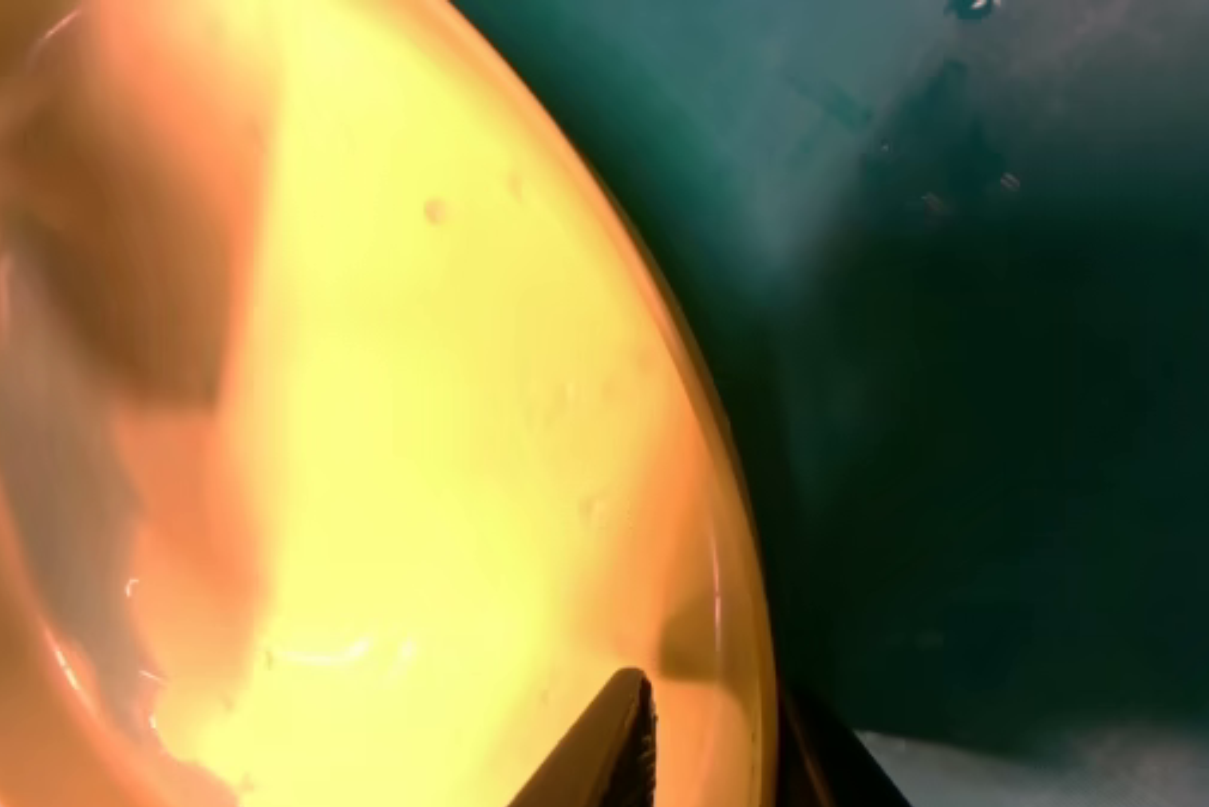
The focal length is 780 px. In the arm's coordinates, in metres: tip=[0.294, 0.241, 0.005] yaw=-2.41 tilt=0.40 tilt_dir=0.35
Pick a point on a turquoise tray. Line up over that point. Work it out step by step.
Turquoise tray: pixel (1097, 360)
Where the gripper would land: (718, 691)
Gap right in the picture: about 0.039 m
Gap up in the picture: about 0.045 m
Picture right, in the arm's axes = (cos(yaw), sin(yaw)) = (cos(-2.41), sin(-2.41)) = (-0.744, -0.668)
Picture up, in the arm's axes = (-sin(yaw), cos(yaw)) = (0.668, -0.744)
Move = gap right * picture right + gap up * picture up = 0.039 * (-0.744, -0.668) + 0.045 * (0.668, -0.744) = (0.001, -0.060) m
Goal = tip + move = (0.294, 0.241) + (0.001, -0.060) = (0.295, 0.181) m
Length of the move = sqrt(0.001^2 + (-0.060)^2) = 0.060 m
Lined up already (within 0.02 m)? 0.060 >= 0.02, so no
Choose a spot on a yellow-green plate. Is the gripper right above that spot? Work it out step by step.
Yellow-green plate: pixel (307, 432)
Where the gripper would land: (718, 691)
Gap right in the picture: about -0.067 m
Gap up in the picture: about 0.026 m
Picture right, in the arm's axes = (cos(yaw), sin(yaw)) = (cos(-2.41), sin(-2.41)) = (-0.744, -0.668)
Picture up, in the arm's axes = (-sin(yaw), cos(yaw)) = (0.668, -0.744)
Move = gap right * picture right + gap up * picture up = -0.067 * (-0.744, -0.668) + 0.026 * (0.668, -0.744) = (0.067, 0.025) m
Goal = tip + move = (0.294, 0.241) + (0.067, 0.025) = (0.361, 0.266) m
Length of the move = sqrt(0.067^2 + 0.025^2) = 0.072 m
Lined up (within 0.02 m)? 0.072 >= 0.02, so no
